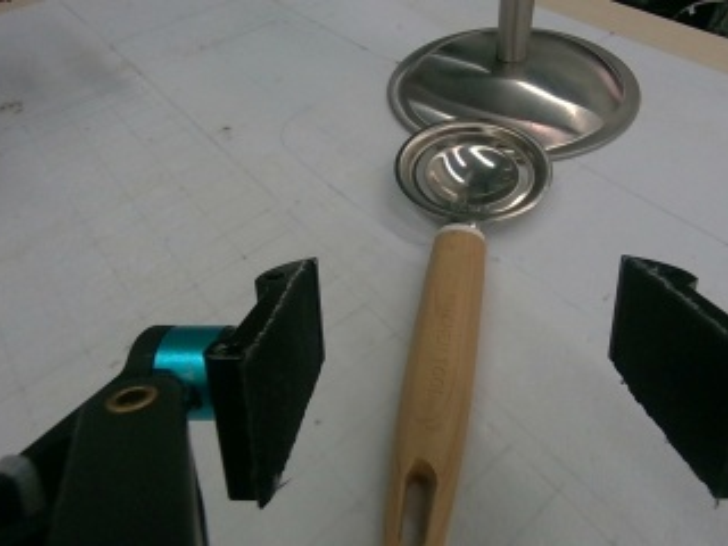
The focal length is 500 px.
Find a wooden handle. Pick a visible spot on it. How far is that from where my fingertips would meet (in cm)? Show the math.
Where the fingertips would meet: pixel (454, 310), depth: about 11.2 cm
Wooden handle: pixel (437, 381), depth: about 16.0 cm
Forward = object depth - fingertip depth = 16.0 - 11.2 = 4.8 cm
Right of the fingertips: about -0.1 cm
Down from the fingertips: about 2.6 cm
Distance = sqrt(forward^2 + right^2 + down^2) = sqrt(4.8^2 + (-0.1)^2 + 2.6^2) = 5.5 cm
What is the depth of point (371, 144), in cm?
26.6
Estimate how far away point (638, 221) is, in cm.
22.4
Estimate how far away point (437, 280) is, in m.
0.186
